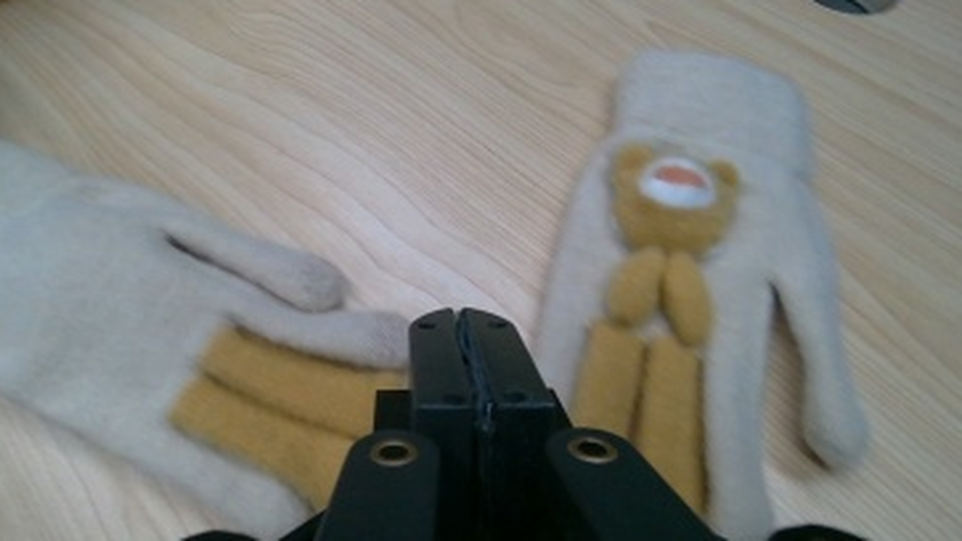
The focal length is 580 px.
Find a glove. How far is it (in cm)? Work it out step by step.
Position in the image: (695, 229)
Edge pixels: (539, 331), (834, 275)
Apparent size = √((834 - 539)² + (331 - 275)²) = 300 px
Real size ≈ 10.7 cm
Distance = focal length × real size / apparent size = 580 × 10.7 / 300 = 20.7 cm
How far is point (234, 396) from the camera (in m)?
0.165
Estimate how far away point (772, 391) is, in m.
0.189
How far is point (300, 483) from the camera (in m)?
0.158
